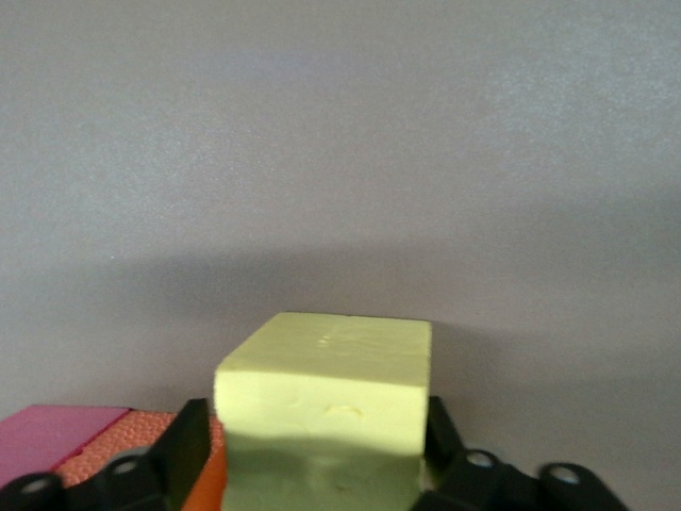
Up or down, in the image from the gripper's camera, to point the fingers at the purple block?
Head down to aim at the purple block.
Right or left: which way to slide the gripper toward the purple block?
Left, I think.
